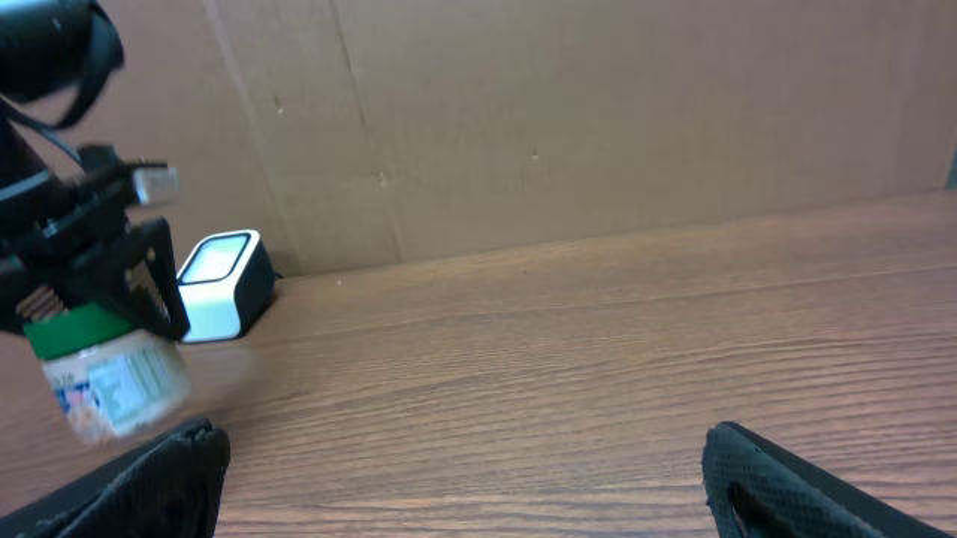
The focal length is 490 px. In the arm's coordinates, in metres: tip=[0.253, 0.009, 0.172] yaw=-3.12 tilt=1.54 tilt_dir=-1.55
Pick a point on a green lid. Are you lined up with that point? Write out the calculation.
Green lid: at (87, 326)
Going straight down, the gripper lands: below the image
Offset right in the image ≈ -0.235 m
Offset up in the image ≈ 0.163 m
Image right, in the arm's axes = (cos(yaw), sin(yaw)) = (cos(-3.12), sin(-3.12)) = (-1.000, -0.022)
Image up, in the arm's axes = (-sin(yaw), cos(yaw)) = (0.022, -1.000)
Move = offset right × image right + offset up × image up = -0.235 × (-1.000, -0.022) + 0.163 × (0.022, -1.000) = (0.239, -0.158) m
Goal = tip + move = (0.253, 0.009) + (0.239, -0.158) = (0.492, -0.149) m
Distance to move = √(0.239² + (-0.158)²) = 0.287 m
Lined up (within 0.02 m)? 0.287 ≥ 0.02, so no
